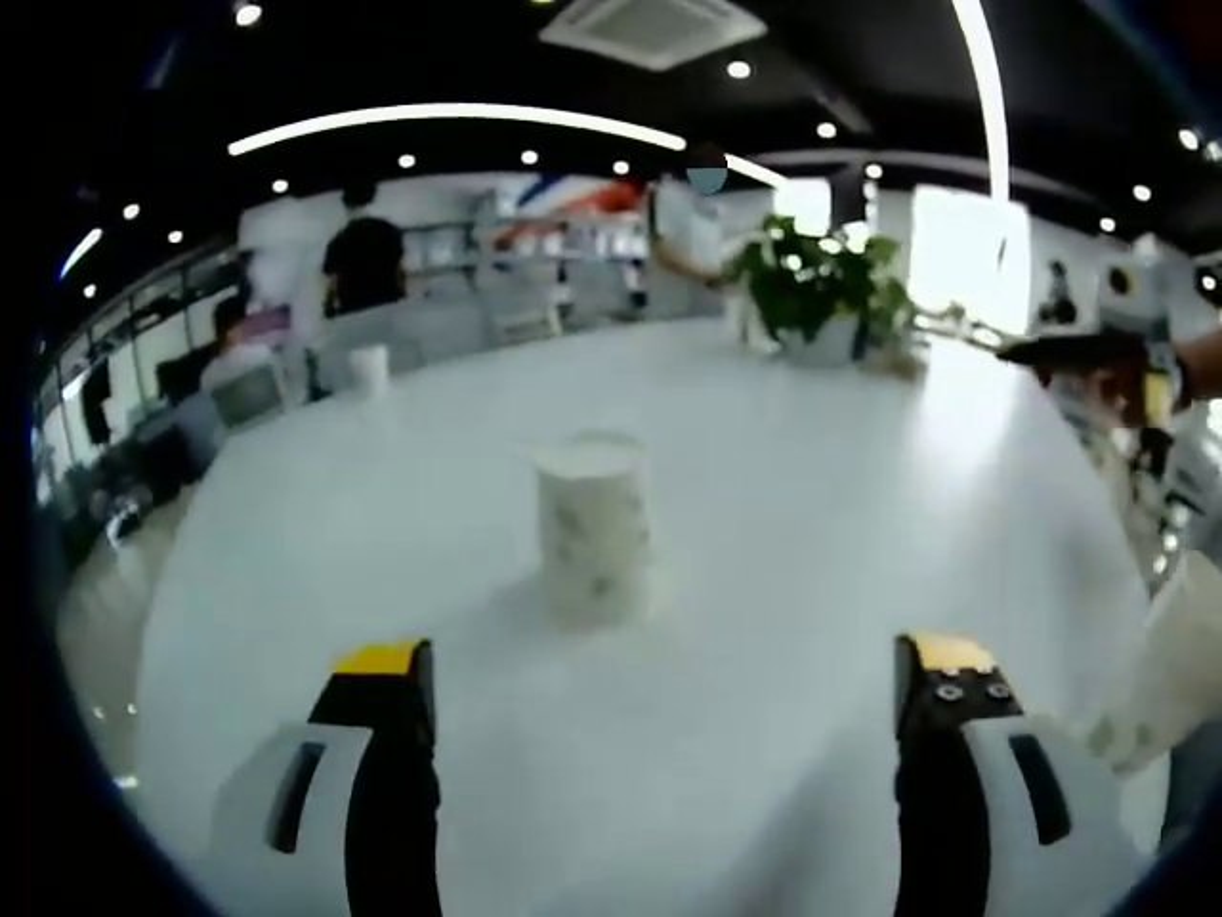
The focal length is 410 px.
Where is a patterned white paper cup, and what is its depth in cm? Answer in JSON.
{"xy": [592, 526], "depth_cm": 17.7}
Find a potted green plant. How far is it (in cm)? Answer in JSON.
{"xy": [821, 287], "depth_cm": 62.3}
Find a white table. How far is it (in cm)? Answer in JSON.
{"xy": [821, 516], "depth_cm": 27.7}
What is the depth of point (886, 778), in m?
0.107
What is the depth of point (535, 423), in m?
0.444
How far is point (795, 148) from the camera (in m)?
3.575
